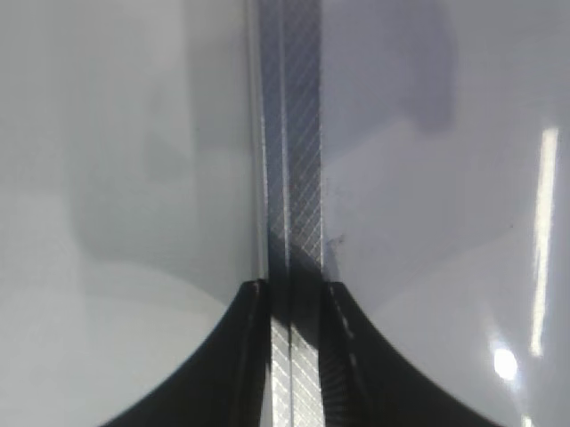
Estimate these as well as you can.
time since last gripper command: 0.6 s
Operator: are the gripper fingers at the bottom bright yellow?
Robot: no, they're black
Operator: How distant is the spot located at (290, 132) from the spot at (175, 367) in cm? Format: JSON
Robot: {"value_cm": 7.5}
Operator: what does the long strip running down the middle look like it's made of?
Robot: it looks like metal, maybe aluminum.
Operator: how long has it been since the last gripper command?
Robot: 0.6 s
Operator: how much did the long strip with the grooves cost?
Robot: can't tell from a photo
